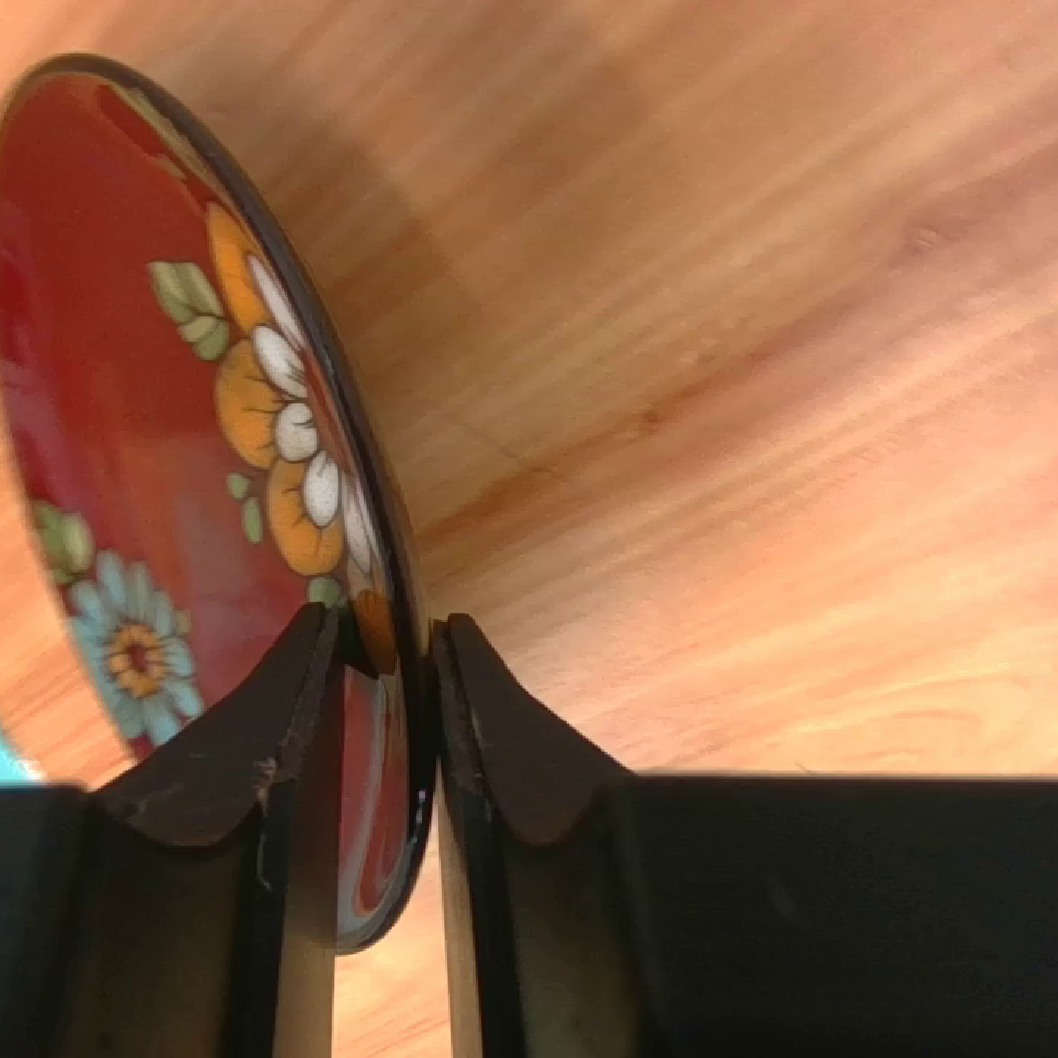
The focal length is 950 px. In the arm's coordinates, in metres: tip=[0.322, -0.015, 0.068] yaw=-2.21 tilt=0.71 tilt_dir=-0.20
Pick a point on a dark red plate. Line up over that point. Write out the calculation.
Dark red plate: pixel (218, 516)
Where the gripper would land: (481, 546)
Gap right in the picture ≈ -0.041 m
Gap up in the picture ≈ 0.012 m
Picture right, in the arm's axes = (cos(yaw), sin(yaw)) = (cos(-2.21), sin(-2.21)) = (-0.597, -0.803)
Picture up, in the arm's axes = (-sin(yaw), cos(yaw)) = (0.803, -0.597)
Move = gap right × picture right + gap up × picture up = -0.041 × (-0.597, -0.803) + 0.012 × (0.803, -0.597) = (0.034, 0.026) m
Goal = tip + move = (0.322, -0.015) + (0.034, 0.026) = (0.356, 0.011) m
Distance to move = √(0.034² + 0.026²) = 0.043 m
Lined up before moving (within 0.02 m)? 0.043 ≥ 0.02, so no
